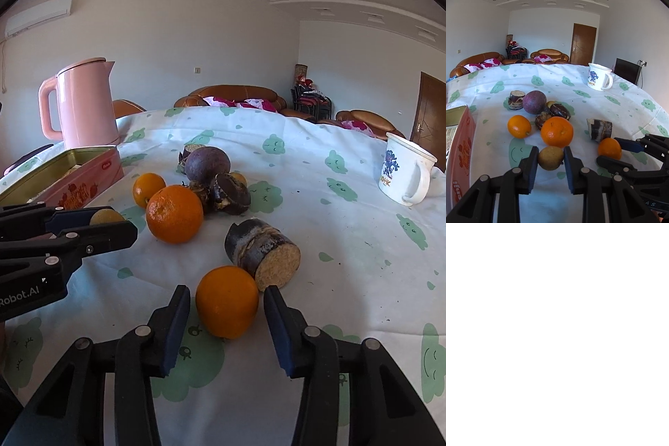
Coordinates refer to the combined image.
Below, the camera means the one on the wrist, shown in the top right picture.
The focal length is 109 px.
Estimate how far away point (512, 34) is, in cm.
312.6
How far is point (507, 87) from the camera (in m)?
0.326
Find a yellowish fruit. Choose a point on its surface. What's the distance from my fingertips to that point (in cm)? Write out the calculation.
Where the fingertips would meet: pixel (550, 150), depth ≈ 13.1 cm
Yellowish fruit: pixel (550, 158), depth ≈ 10.0 cm
Forward = object depth - fingertip depth = 10.0 - 13.1 = -3.1 cm
Right of the fingertips ≈ -0.1 cm
Down from the fingertips ≈ -0.1 cm
Straight-line distance = √(forward² + right² + down²) = √((-3.1)² + (-0.1)² + (-0.1)²) = 3.1 cm
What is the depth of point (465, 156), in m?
0.114
